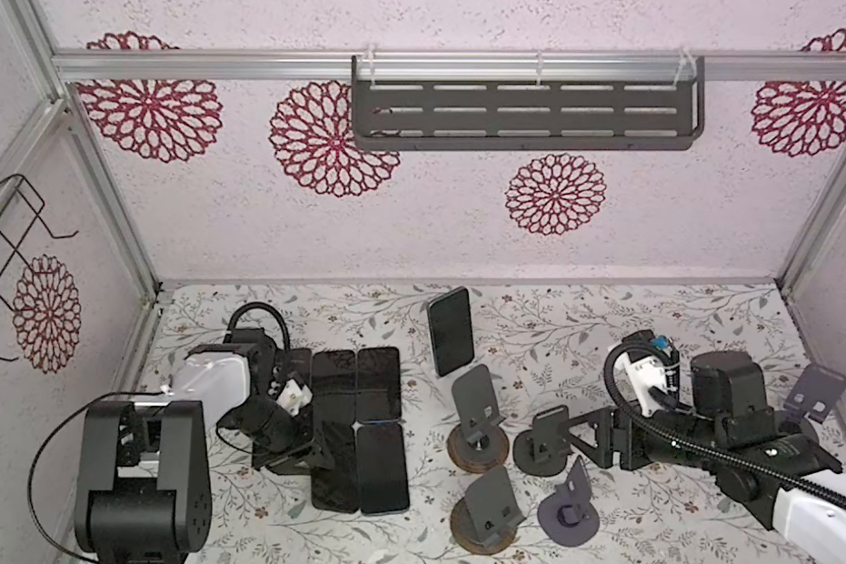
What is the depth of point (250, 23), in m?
0.918
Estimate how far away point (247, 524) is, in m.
0.945
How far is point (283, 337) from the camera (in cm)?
98.2
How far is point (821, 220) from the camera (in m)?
1.153
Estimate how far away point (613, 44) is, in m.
0.946
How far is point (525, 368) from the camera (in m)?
1.117
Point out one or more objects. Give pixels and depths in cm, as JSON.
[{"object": "blue case phone", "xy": [377, 379], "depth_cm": 110.1}, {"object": "rear black phone", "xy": [450, 318], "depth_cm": 100.5}, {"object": "grey round stand", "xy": [812, 395], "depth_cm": 98.2}, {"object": "wooden round stand", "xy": [486, 518], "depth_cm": 87.5}, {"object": "grey stand", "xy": [543, 450], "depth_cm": 96.3}]
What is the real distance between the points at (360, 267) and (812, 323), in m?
0.835
